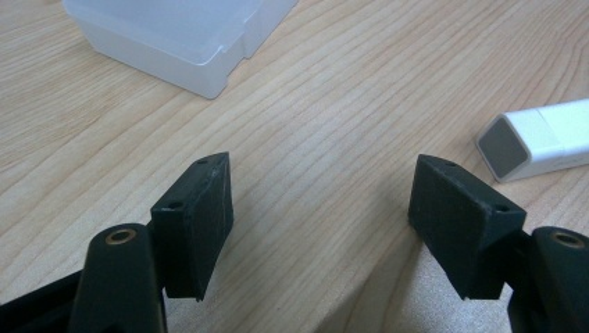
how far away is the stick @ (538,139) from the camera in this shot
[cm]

10

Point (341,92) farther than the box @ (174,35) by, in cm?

2

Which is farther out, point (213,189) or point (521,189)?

point (521,189)

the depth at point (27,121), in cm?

12

